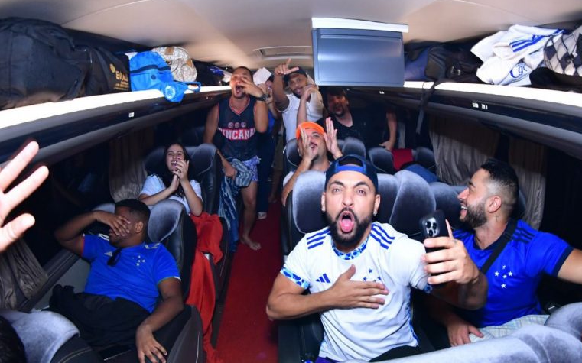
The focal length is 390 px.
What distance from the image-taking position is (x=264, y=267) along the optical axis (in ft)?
16.4

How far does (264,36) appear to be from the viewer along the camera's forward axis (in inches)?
140

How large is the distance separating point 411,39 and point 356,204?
174 centimetres

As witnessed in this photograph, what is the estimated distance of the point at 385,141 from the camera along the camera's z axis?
5.57 metres

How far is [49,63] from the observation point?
1.67 meters

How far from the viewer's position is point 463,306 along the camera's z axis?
2012 millimetres

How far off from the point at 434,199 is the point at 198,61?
133 inches

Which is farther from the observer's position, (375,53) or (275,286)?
(375,53)

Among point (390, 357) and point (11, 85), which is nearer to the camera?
point (11, 85)

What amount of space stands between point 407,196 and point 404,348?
1083mm

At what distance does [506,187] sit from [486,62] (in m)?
0.82

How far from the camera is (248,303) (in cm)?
434

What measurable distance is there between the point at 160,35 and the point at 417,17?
1850 mm

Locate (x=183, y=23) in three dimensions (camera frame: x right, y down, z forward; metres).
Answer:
(-0.73, -1.08, 2.62)

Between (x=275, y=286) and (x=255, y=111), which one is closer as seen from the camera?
(x=275, y=286)

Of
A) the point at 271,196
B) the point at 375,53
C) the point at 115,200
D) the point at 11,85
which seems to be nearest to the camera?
the point at 11,85

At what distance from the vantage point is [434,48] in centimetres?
316

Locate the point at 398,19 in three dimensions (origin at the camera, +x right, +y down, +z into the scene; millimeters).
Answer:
(722, -1092, 2547)

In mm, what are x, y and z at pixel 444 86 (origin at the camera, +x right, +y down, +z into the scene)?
(1175, -726, 2898)

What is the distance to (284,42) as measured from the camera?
3975 mm

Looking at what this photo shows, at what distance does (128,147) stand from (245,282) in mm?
2055

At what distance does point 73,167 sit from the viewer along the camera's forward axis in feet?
11.2

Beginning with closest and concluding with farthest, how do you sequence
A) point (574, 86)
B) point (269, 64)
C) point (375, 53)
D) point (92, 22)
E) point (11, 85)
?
1. point (11, 85)
2. point (574, 86)
3. point (92, 22)
4. point (375, 53)
5. point (269, 64)
